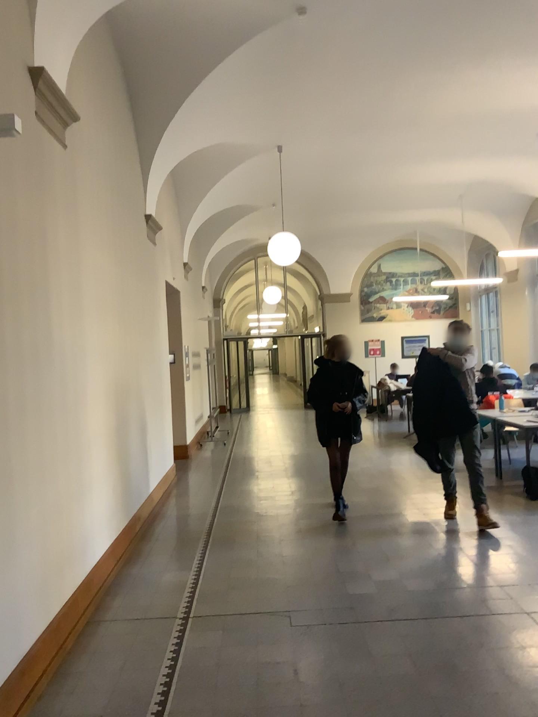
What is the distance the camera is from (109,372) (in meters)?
4.73

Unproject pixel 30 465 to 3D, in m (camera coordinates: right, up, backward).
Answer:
(-1.19, -0.57, -3.00)

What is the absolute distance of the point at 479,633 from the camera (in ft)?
10.8

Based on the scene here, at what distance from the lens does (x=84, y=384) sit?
13.1 ft

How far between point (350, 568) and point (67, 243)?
2986mm

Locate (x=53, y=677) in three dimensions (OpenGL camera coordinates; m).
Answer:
(-1.09, -1.67, -3.04)

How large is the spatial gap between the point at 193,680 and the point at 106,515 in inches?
72.4

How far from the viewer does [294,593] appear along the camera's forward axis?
3.94 meters

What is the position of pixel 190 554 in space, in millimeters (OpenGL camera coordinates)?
(-619, -1634, -4777)

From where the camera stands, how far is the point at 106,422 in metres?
4.58

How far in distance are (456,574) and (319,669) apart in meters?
1.54

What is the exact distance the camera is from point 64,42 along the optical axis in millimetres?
3592

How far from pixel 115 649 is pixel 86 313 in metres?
2.12

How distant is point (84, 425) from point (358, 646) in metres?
2.16

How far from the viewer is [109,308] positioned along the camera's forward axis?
480cm

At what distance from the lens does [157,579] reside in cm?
427

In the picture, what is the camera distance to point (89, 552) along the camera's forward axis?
13.1 feet
